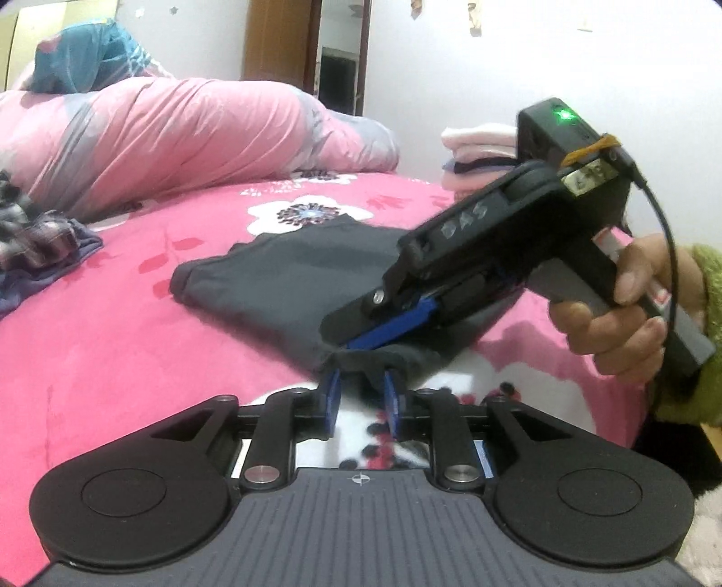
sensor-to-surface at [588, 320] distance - 5.7in
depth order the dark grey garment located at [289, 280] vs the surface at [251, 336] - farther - the dark grey garment located at [289, 280]
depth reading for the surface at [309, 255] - 12.7in
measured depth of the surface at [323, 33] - 90.5in
